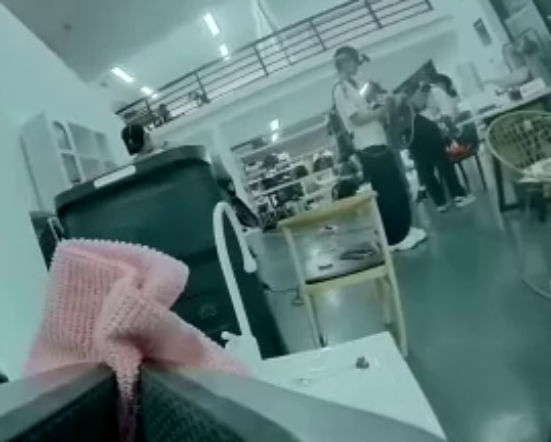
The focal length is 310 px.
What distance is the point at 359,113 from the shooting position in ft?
9.248

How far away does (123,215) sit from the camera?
832 millimetres

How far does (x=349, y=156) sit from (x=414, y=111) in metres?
0.986

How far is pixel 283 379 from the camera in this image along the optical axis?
0.594 meters

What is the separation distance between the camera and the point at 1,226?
1.749ft

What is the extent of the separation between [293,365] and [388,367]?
179mm

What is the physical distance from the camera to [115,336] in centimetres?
9.2

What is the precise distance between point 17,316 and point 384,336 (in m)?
0.796

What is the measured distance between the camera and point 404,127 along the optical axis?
9.894 ft

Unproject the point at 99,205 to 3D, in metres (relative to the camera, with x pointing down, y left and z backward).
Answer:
(-0.044, 0.515, -0.819)

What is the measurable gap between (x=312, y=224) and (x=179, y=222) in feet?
1.875

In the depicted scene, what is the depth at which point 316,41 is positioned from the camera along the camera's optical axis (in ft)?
19.174

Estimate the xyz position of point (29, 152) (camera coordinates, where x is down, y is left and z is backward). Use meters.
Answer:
(-0.494, 1.668, -1.651)

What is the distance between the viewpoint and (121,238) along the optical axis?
0.833 m

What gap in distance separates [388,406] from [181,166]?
74.1 centimetres

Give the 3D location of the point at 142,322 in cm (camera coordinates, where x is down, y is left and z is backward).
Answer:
(3.6, 4.3, -9.7)

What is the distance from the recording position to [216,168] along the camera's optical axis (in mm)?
970
